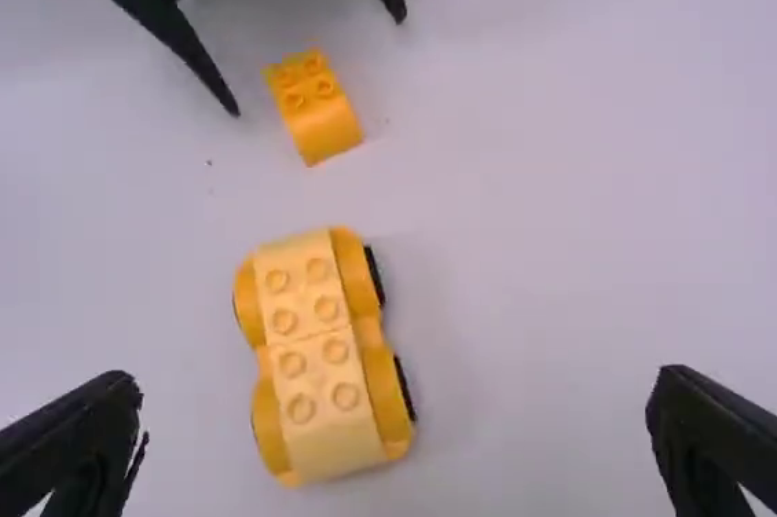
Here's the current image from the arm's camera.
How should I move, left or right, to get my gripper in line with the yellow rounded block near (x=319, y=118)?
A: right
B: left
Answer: B
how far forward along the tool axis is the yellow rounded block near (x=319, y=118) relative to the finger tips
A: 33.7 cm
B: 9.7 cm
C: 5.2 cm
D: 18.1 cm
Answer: D
